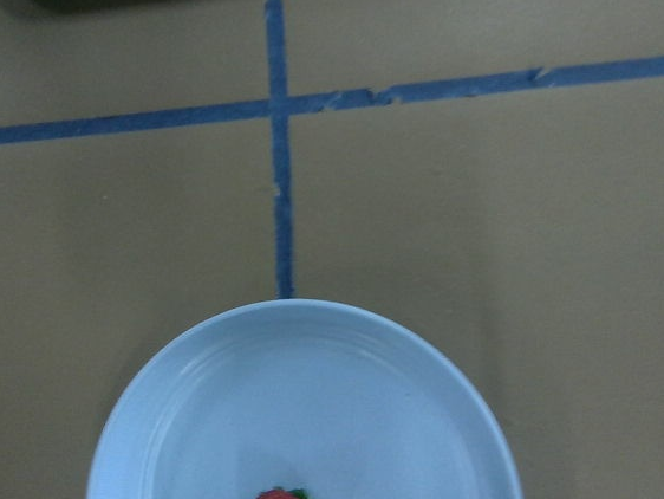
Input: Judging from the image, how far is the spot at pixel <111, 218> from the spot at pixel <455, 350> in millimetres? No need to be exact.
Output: 206
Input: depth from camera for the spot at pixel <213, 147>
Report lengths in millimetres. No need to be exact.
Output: 309
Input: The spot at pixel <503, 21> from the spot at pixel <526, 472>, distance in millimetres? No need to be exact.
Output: 241
